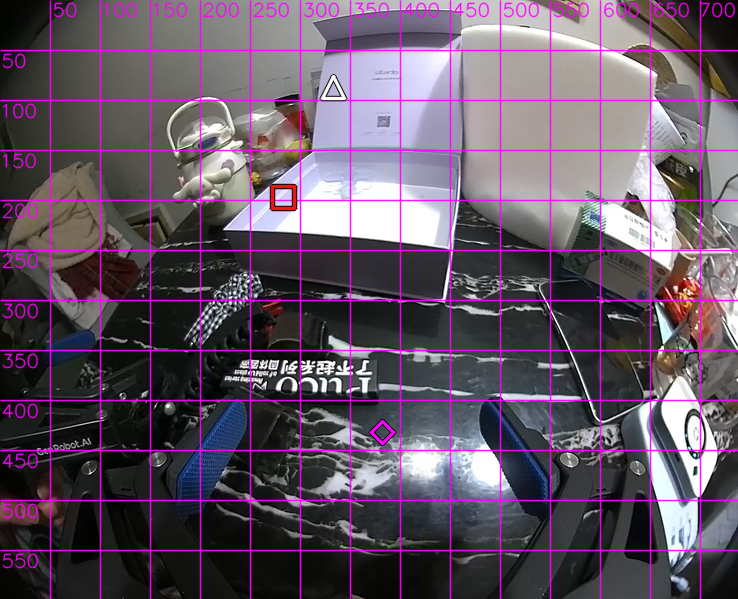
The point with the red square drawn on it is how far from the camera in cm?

34.0 centimeters

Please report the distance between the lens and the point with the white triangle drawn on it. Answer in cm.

33.5 centimeters

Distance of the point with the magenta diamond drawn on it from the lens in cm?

17.7 centimeters

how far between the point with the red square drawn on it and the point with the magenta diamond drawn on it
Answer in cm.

30.6 centimeters

